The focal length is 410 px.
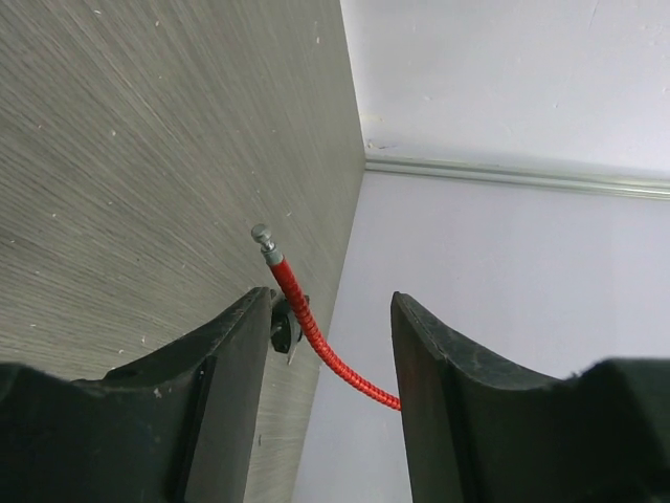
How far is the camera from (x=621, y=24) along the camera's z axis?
20.92 inches

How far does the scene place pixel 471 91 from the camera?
27.05 inches

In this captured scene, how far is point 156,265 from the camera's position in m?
0.254

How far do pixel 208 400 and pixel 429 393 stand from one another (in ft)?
0.149

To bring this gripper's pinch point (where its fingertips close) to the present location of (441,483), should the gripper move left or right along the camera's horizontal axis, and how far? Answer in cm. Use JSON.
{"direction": "right", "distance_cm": 2.3}

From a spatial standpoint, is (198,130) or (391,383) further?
(391,383)

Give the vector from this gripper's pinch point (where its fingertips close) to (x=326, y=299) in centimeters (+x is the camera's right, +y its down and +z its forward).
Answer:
(-1.3, 6.0, 54.1)

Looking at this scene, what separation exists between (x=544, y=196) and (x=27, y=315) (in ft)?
2.919

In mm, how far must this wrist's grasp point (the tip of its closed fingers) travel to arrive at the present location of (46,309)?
133

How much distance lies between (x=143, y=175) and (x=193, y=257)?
7.6 cm

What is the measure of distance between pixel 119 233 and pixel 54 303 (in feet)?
0.162

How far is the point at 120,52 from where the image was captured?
0.205 m

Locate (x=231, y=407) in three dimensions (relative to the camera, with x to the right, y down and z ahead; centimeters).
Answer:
(-2.4, 3.6, 9.4)

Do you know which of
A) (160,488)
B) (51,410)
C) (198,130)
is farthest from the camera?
(198,130)

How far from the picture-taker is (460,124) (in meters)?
0.765

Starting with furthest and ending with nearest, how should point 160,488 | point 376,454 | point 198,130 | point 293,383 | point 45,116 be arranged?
1. point 376,454
2. point 293,383
3. point 198,130
4. point 45,116
5. point 160,488

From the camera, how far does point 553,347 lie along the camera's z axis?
733 mm

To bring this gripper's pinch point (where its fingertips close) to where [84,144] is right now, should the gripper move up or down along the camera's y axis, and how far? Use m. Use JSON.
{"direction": "up", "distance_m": 0.068}

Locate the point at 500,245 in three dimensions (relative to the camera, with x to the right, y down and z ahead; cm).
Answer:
(33.1, -1.5, 81.8)

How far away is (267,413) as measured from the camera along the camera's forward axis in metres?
0.486

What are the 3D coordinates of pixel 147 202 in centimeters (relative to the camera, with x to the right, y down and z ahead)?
(-11.0, -2.9, 23.8)

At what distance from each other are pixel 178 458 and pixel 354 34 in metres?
0.669

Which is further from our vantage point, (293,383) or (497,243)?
(497,243)

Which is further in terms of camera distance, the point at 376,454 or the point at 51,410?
the point at 376,454

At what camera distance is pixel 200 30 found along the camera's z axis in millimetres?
264

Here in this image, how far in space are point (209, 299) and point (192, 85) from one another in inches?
6.13

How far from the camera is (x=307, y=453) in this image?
0.721 metres
